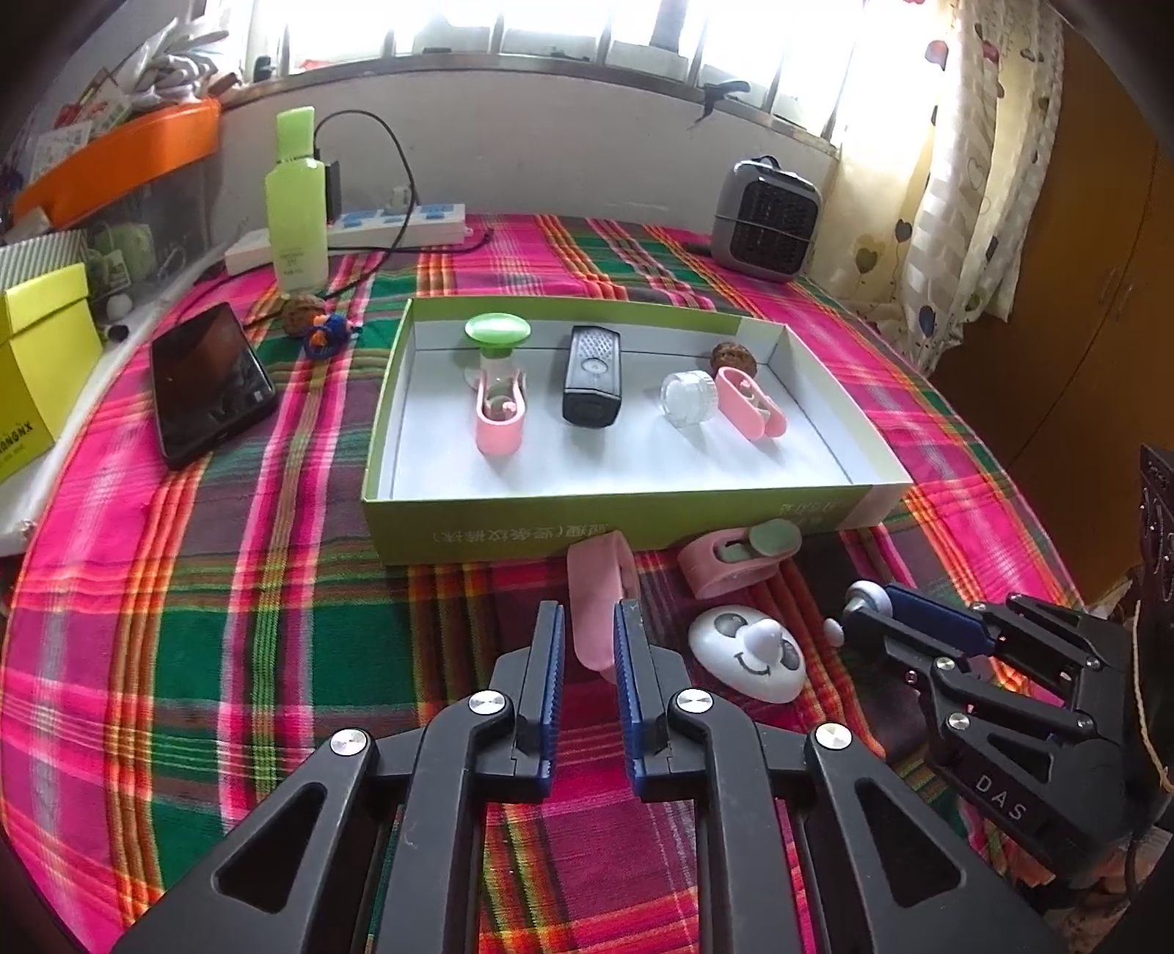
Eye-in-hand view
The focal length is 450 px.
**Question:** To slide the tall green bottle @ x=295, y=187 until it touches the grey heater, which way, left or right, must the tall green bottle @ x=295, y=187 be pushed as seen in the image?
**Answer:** right

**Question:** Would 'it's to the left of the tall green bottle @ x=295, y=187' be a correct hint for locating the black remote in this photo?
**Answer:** no

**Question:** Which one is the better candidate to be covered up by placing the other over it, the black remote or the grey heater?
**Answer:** the black remote

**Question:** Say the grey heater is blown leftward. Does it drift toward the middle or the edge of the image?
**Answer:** the middle

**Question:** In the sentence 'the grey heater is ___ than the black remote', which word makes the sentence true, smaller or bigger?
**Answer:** bigger

